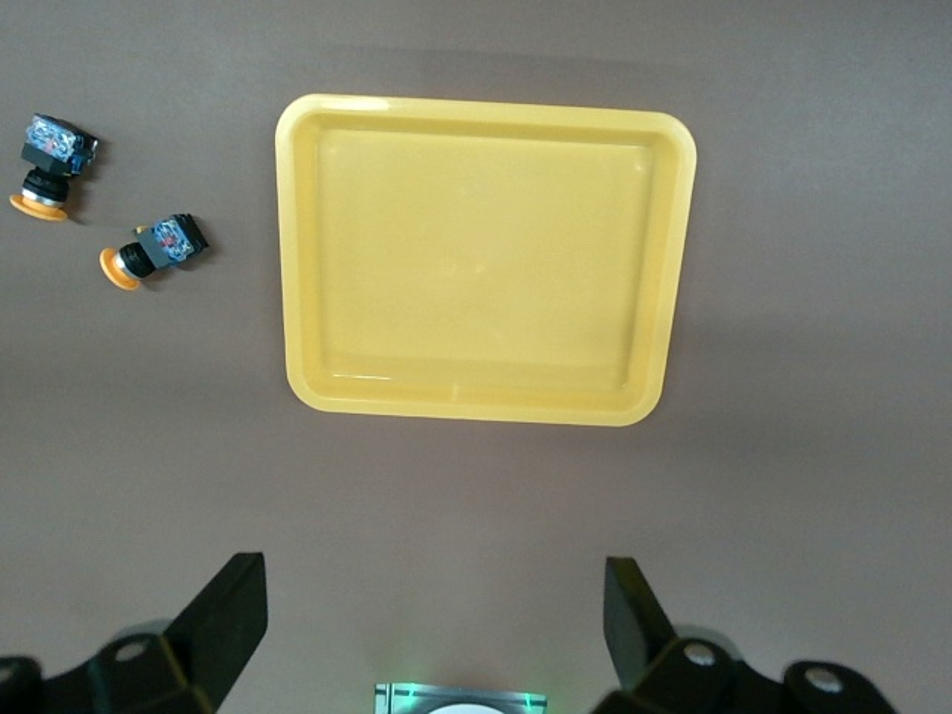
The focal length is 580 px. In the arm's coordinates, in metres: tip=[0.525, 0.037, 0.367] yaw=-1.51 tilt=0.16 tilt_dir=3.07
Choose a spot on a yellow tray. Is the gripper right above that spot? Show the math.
Yellow tray: at (481, 253)
Spot straight below the gripper: (472, 313)
Gap right in the image ≈ 0.008 m
Gap up in the image ≈ 0.054 m
Image right, in the arm's axes = (cos(yaw), sin(yaw)) = (cos(-1.51), sin(-1.51)) = (0.061, -0.998)
Image up, in the arm's axes = (-sin(yaw), cos(yaw)) = (0.998, 0.061)
Move = gap right × image right + gap up × image up = 0.008 × (0.061, -0.998) + 0.054 × (0.998, 0.061) = (0.054, -0.005) m
Target = tip + move = (0.525, 0.037) + (0.054, -0.005) = (0.579, 0.032) m
Distance to move = √(0.054² + (-0.005)²) = 0.054 m
Lined up (within 0.02 m)? 0.054 ≥ 0.02, so no
